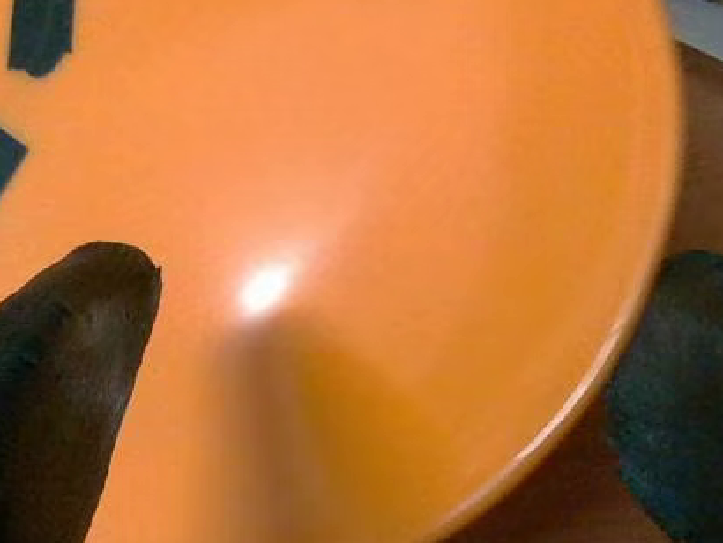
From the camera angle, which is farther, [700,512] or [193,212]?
[193,212]

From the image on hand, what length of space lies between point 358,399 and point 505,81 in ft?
0.181

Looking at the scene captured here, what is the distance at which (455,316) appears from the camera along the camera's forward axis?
109 millimetres

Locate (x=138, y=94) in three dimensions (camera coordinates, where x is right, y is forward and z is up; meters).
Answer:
(-0.046, 0.141, 0.036)

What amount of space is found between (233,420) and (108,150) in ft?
0.202

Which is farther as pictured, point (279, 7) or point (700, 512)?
point (279, 7)

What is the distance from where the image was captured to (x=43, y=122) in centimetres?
14.8

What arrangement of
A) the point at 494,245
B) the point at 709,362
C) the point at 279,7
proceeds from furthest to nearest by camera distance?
the point at 279,7 > the point at 494,245 > the point at 709,362

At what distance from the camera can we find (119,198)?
0.139 meters

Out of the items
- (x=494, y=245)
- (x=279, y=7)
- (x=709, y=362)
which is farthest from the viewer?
(x=279, y=7)

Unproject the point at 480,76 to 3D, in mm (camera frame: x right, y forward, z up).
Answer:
(19, 114, 32)

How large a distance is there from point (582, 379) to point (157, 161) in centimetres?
8.9

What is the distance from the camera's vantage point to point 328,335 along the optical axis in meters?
0.120

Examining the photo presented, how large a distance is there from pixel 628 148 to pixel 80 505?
0.081m

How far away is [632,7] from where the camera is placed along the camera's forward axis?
0.320ft

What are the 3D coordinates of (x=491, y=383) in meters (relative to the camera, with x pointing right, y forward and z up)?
(0.018, 0.102, -0.016)

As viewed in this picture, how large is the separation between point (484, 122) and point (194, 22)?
2.57 inches

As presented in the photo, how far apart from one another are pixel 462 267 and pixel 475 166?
0.65 inches

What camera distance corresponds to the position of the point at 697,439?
0.083 m

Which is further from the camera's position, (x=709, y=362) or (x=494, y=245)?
(x=494, y=245)

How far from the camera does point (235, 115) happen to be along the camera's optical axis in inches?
5.24

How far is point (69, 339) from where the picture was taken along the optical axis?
75mm

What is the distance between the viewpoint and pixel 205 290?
13.0cm
